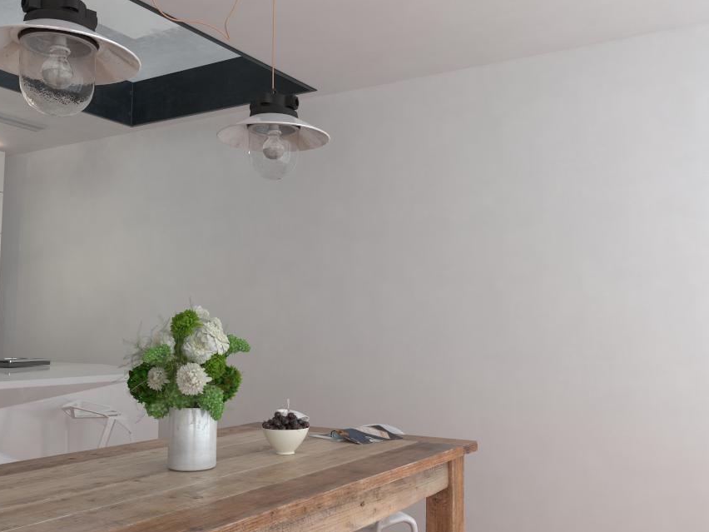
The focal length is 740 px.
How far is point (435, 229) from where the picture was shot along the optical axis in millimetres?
3951

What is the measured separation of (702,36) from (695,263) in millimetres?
1031

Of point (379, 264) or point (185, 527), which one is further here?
point (379, 264)

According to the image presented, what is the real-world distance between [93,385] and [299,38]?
206 centimetres

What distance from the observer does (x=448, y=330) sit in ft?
12.7

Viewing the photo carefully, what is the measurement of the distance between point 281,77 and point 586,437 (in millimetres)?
2626

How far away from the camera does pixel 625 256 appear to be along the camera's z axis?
3442mm

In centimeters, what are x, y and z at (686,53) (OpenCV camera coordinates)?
(151, -97, 337)

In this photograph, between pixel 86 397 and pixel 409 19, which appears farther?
pixel 86 397

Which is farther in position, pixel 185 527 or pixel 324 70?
pixel 324 70

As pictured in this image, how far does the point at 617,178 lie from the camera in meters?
3.49

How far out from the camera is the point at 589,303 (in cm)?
351

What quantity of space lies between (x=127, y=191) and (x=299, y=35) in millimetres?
2239

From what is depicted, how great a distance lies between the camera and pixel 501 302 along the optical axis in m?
3.73

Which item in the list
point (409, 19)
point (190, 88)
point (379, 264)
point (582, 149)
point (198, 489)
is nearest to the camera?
point (198, 489)

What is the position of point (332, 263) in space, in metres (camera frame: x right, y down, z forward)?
(-0.13, -0.01, 4.27)

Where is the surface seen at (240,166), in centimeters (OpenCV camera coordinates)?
(-73, -63, 469)

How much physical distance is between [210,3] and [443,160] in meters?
1.47

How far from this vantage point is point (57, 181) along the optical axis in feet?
18.4

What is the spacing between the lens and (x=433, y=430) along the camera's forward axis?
12.7 ft

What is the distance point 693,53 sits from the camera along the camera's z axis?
3.36 metres

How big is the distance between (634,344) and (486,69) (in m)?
1.58

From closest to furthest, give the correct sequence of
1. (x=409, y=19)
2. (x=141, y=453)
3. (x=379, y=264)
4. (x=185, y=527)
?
(x=185, y=527)
(x=141, y=453)
(x=409, y=19)
(x=379, y=264)
